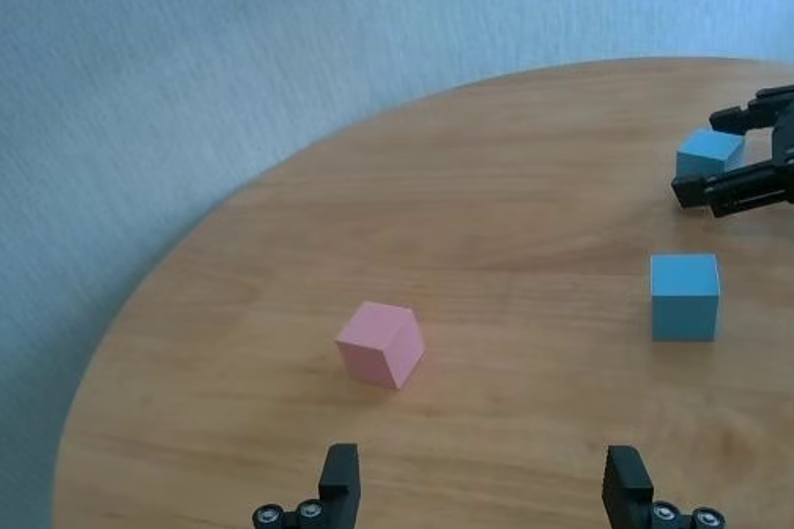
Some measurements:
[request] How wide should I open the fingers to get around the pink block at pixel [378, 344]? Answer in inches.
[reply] approximately 1.6 inches
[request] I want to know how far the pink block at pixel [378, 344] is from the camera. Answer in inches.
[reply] approximately 11.9 inches
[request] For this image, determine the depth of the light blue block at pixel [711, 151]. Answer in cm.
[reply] approximately 36.7 centimeters
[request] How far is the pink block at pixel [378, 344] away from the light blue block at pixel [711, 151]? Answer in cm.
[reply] approximately 23.0 centimeters
